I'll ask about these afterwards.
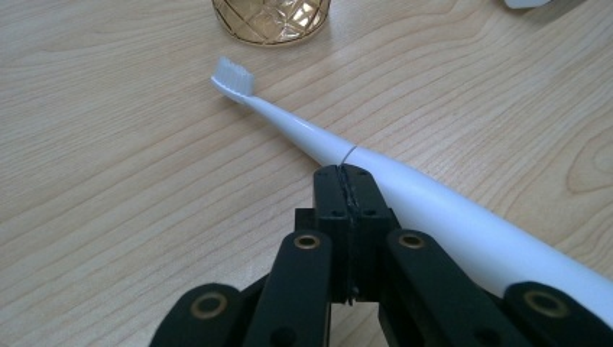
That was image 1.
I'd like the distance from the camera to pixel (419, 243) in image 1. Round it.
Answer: 7 cm
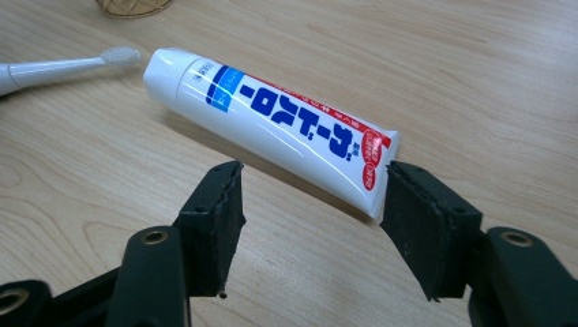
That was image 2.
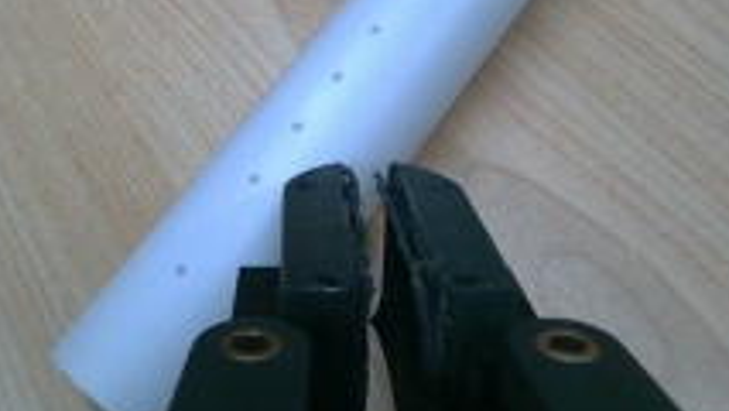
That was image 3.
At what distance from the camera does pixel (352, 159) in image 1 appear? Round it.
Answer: 11 cm
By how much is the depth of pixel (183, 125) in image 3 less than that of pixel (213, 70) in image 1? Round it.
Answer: 4 cm
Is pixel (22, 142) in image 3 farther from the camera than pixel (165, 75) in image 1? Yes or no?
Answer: no
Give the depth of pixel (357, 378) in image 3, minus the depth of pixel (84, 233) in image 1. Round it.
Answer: -6 cm
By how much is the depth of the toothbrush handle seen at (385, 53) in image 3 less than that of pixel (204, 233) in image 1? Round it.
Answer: 3 cm
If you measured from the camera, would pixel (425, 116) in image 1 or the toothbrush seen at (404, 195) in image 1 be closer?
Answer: the toothbrush seen at (404, 195) in image 1
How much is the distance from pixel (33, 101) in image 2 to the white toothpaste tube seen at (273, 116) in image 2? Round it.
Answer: 18 cm
